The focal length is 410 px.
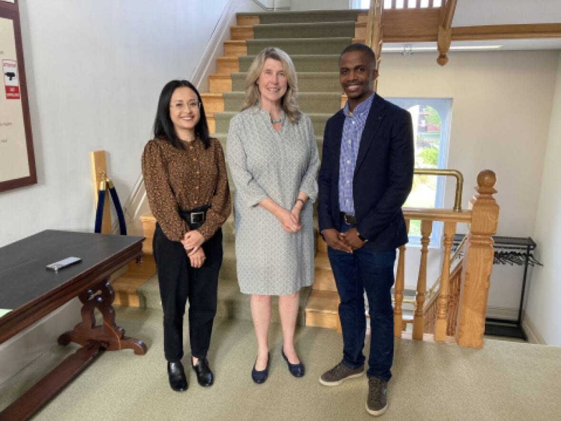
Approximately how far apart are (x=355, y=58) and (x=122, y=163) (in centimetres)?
181

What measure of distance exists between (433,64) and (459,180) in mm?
4537

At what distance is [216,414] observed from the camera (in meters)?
1.75

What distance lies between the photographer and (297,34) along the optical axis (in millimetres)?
4227

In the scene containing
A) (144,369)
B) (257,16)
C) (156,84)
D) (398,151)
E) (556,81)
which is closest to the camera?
(398,151)

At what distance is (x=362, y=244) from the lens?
1.64 meters

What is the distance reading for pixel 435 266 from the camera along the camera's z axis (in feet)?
21.4

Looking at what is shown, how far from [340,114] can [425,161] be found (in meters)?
5.28

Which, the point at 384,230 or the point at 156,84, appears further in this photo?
the point at 156,84

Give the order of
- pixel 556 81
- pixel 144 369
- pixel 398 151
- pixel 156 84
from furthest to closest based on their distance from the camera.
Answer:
pixel 556 81 > pixel 156 84 > pixel 144 369 > pixel 398 151

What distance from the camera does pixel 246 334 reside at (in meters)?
2.38

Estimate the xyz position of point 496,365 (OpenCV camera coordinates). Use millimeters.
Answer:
(1086, 778, 2086)

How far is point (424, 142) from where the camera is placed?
21.3 ft

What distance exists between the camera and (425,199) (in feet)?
21.8

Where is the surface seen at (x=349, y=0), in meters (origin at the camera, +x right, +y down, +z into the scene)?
(0.96, -2.93, 5.77)

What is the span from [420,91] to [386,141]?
5002mm

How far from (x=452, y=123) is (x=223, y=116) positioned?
396 centimetres

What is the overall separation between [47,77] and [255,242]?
4.43 ft

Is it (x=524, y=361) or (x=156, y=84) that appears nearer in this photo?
(x=524, y=361)

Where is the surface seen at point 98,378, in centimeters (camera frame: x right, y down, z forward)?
(-87, 80, 198)

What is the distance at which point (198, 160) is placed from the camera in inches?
68.1

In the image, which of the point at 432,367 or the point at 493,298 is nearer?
the point at 432,367

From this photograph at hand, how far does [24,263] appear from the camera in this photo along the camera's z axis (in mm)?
1706
